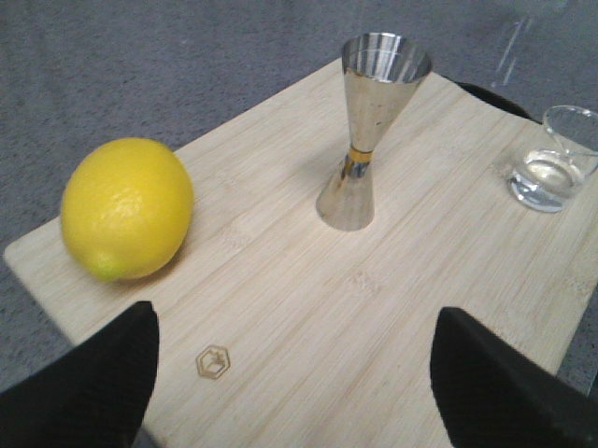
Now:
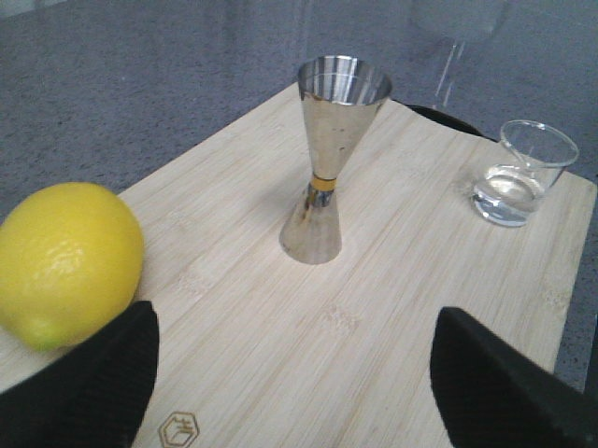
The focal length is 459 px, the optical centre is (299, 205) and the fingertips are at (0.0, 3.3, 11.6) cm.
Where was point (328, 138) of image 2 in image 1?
[367, 112]
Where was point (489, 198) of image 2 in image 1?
[526, 182]
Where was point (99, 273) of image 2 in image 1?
[154, 219]
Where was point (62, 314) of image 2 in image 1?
[122, 250]
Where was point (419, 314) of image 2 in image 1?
[440, 286]
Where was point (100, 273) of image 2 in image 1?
[155, 219]
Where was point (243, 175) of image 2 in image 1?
[287, 142]
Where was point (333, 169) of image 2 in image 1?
[369, 142]
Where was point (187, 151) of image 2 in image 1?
[237, 116]
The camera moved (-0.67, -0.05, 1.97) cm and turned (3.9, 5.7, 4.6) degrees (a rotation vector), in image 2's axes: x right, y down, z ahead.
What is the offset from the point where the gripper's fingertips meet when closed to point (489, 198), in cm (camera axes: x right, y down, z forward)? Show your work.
Same point in image 1: (526, 182)
Lens distortion: small
Without the rotation = (526, 182) rotated by (-3.9, -5.7, -4.6) degrees = (470, 198)
Disparity in x = 470 - 489 = -19 px
Pixels from centre = 470 - 299 = 171 px
Depth = (focal length * move right - pixels from centre * move ahead) / disparity = (459 * (-0.67) - 171 * 1.97) / (-19) = (-307.53 - 336.87) / (-19) = -644.4 / (-19) = 33.9 cm
Right of the camera = (x - centre x) * depth / focal length = (489 - 299) * 33.9 / 459 = 14.0 cm
Down from the camera = (y - centre y) * depth / focal length = (198 - 205) * 33.9 / 459 = -0.5 cm
From the fingertips = (right, down, depth) - fingertips = (14.0, -0.5, 33.9) - (0.0, 3.3, 11.6) = (14.0, -3.8, 22.3) cm
Between the fingers? no
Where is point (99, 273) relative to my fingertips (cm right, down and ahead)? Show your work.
Same point in image 1: (154, 219)
Lens distortion: small
Without the rotation = (154, 219) rotated by (-3.9, -5.7, -4.6) degrees = (104, 266)
Disparity in y = 266 - 273 = -7 px, too small to triangulate
Depth by eye ~ 20.4 cm
Right of the camera = (x - centre x) * depth / focal length = (99 - 299) * 20.4 / 459 = -8.9 cm
Down from the camera = (y - centre y) * depth / focal length = (273 - 205) * 20.4 / 459 = 3.0 cm
From the fingertips = (right, down, depth) - fingertips = (-8.9, 3.0, 20.4) - (0.0, 3.3, 11.6) = (-8.9, -0.3, 8.8) cm
Between the fingers? no
